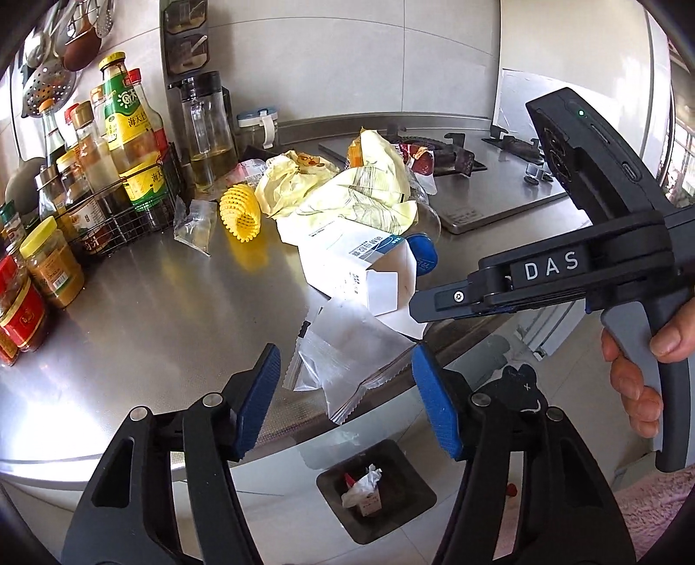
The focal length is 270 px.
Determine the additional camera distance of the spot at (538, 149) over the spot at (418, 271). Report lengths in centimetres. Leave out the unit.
36.9
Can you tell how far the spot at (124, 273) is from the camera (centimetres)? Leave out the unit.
24.5
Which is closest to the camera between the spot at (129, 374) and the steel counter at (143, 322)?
spot at (129, 374)
